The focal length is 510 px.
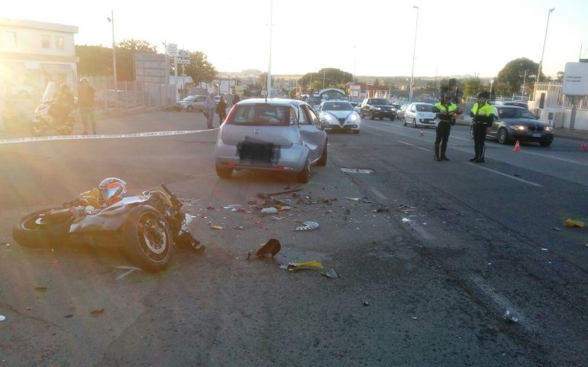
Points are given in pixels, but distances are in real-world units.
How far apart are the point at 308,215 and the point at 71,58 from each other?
175 ft

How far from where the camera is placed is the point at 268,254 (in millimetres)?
5469

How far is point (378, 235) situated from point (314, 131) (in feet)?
16.0

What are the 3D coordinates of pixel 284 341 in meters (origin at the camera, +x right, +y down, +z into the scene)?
(-0.07, 1.14, 3.67)

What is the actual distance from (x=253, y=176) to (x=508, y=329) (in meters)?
7.38

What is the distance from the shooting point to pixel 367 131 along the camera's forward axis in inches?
1046

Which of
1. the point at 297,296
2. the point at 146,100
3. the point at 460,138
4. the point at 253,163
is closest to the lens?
the point at 297,296

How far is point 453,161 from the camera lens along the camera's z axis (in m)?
14.4

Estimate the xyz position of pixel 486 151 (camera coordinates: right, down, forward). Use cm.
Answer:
(682, -115, 1795)

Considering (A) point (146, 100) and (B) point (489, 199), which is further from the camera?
(A) point (146, 100)

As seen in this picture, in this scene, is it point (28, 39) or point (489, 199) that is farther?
point (28, 39)

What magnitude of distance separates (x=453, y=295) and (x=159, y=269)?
108 inches

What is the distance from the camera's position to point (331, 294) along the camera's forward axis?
4.54 m

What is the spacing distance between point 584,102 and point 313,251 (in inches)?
1358

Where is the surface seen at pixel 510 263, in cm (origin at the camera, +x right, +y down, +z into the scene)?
(236, 87, 553)

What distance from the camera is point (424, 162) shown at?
14047 mm

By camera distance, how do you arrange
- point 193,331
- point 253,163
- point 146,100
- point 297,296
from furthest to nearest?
point 146,100 → point 253,163 → point 297,296 → point 193,331

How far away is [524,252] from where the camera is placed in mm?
5945

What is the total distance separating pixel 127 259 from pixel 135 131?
1716 centimetres

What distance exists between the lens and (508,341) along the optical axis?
3756 millimetres

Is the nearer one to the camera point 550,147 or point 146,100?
point 550,147

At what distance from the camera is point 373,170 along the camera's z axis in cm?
1224

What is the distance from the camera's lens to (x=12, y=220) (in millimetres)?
6445
